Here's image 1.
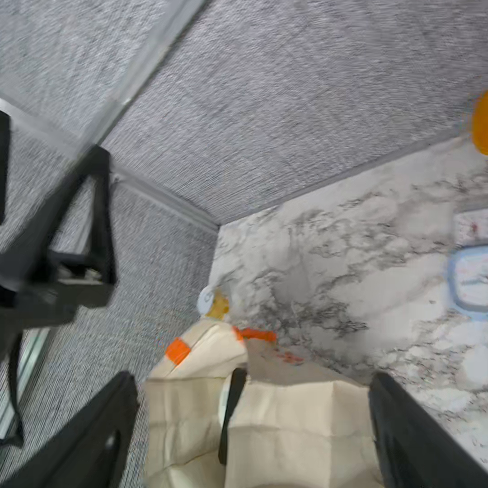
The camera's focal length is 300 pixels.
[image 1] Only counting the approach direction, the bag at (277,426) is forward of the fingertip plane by 170 mm.
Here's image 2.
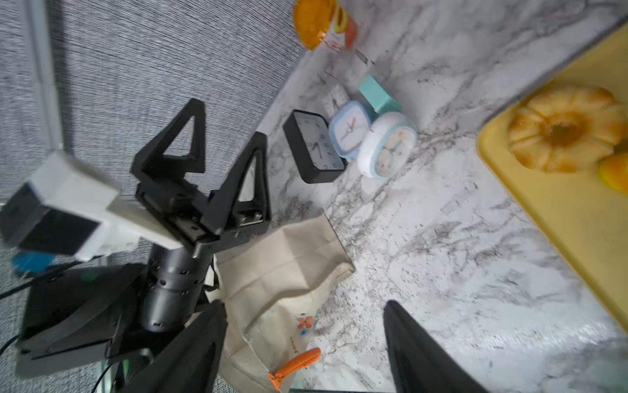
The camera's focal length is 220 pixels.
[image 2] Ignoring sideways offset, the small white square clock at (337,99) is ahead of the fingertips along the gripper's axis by 443 mm.
